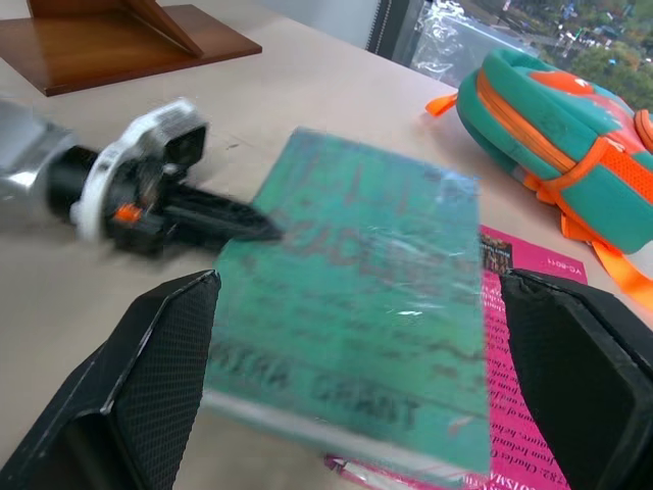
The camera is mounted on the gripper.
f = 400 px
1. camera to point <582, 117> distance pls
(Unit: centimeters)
36 cm.
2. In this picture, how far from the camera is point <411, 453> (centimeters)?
18 cm.
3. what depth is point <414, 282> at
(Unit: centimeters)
24 cm.
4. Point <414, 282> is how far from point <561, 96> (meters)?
0.26 m.
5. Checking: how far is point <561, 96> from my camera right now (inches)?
15 in.
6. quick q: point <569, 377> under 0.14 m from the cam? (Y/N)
Y.
